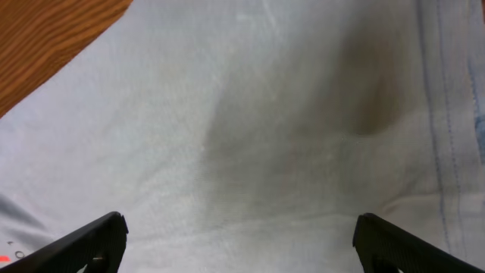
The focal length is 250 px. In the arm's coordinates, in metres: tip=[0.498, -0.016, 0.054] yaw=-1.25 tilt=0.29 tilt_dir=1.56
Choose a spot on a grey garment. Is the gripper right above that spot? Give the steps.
Grey garment: at (248, 120)
Spot straight below the gripper: (266, 163)
Error right in the image: about -0.013 m
Error up in the image: about 0.025 m
Image right, in the arm's axes = (cos(yaw), sin(yaw)) = (cos(-1.25), sin(-1.25)) = (0.315, -0.949)
Image up, in the arm's axes = (-sin(yaw), cos(yaw)) = (0.949, 0.315)
Move = error right * image right + error up * image up = -0.013 * (0.315, -0.949) + 0.025 * (0.949, 0.315) = (0.020, 0.020) m
New position = tip + move = (0.498, -0.016) + (0.020, 0.020) = (0.518, 0.004) m
Length of the move = sqrt(0.020^2 + 0.020^2) = 0.028 m
Lined up (within 0.02 m)? 0.028 >= 0.02, so no
